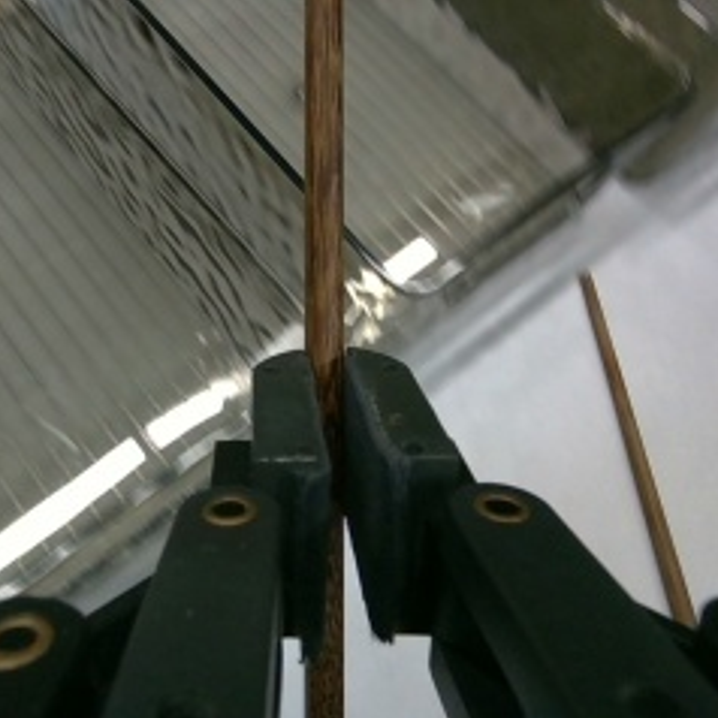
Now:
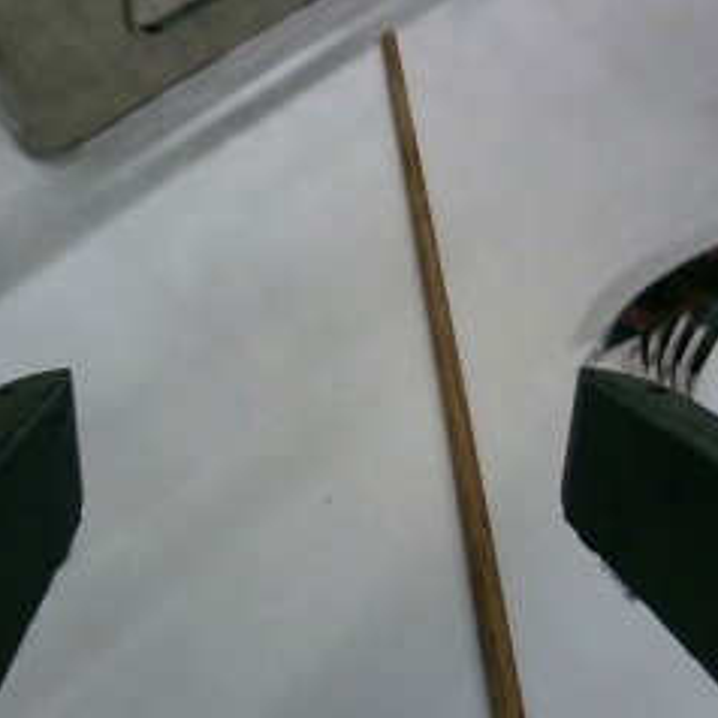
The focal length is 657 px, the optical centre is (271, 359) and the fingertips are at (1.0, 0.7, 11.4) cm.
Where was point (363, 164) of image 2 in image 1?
[577, 373]
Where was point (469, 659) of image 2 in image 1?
out of view
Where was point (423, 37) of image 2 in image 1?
[609, 276]
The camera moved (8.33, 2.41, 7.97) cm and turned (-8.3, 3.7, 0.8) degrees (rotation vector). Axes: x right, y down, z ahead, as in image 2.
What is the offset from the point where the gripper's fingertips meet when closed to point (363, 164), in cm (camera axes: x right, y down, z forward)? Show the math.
In image 1: (577, 373)
Lens distortion: small
With the camera's turn undone = (577, 373) rotated by (8.3, -3.7, -0.8) degrees = (528, 274)
Shift in x = 528 − 363 = 165 px
Pixels from centre = 528 − 271 = 257 px
Depth = (focal length × move right − pixels from centre × move ahead) ÷ shift = (657 × 8.33 − 257 × 7.97) ÷ 165 = (5472.81 − 2048.29) ÷ 165 = 3424.52 ÷ 165 = 20.8 cm
Right of the camera = (x − centre x) × depth ÷ focal length = (363 − 271) × 20.8 ÷ 657 = 2.9 cm
Down from the camera = (y − centre y) × depth ÷ focal length = (164 − 359) × 20.8 ÷ 657 = -6.2 cm
Offset = (right, down, depth) − fingertips = (2.9, -6.2, 20.8) − (1.0, 0.7, 11.4) = (1.9, -6.9, 9.4) cm
If I closed now, would that point be between the fingertips? no
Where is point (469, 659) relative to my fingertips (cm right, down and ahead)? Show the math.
In image 1: out of view, so can't triangulate
Depth ≈ 17.2 cm
Right of the camera = (x − centre x) × depth ÷ focal length = (469 − 271) × 17.2 ÷ 657 = 5.2 cm
Down from the camera = (y − centre y) × depth ÷ focal length = (659 − 359) × 17.2 ÷ 657 = 7.9 cm
Offset = (right, down, depth) − fingertips = (5.2, 7.9, 17.2) − (1.0, 0.7, 11.4) = (4.2, 7.2, 5.8) cm
If I closed now, would that point be between the fingertips? no
